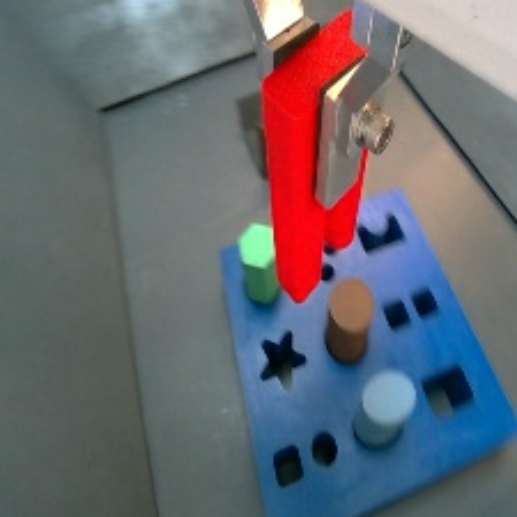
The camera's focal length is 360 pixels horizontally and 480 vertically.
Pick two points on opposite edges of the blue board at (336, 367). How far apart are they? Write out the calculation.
Physical size: about 22.6 cm
Edges: (247, 399), (468, 322)
Size in pixels = sqrt((468 - 247)^2 + (399 - 322)^2) = 234 px
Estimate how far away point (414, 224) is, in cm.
41.9
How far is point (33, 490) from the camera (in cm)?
27.3
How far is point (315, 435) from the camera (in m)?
0.317
